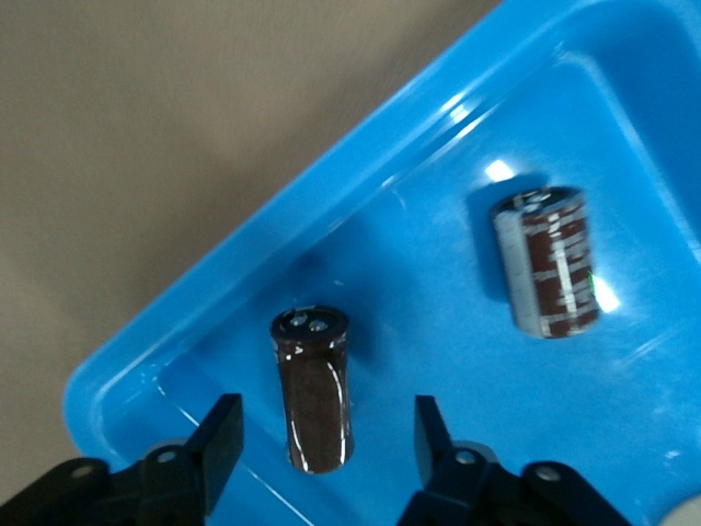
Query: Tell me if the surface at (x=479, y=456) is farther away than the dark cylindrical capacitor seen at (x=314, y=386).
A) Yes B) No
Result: B
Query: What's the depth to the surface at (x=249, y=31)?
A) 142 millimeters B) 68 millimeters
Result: A
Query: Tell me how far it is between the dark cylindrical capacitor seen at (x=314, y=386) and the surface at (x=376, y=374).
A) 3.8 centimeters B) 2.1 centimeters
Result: A
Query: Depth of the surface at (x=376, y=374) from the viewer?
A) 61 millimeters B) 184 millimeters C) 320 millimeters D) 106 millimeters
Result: B
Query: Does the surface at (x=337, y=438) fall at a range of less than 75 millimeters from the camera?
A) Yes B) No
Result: B
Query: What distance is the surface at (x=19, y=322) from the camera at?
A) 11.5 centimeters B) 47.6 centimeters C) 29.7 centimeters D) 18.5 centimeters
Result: D
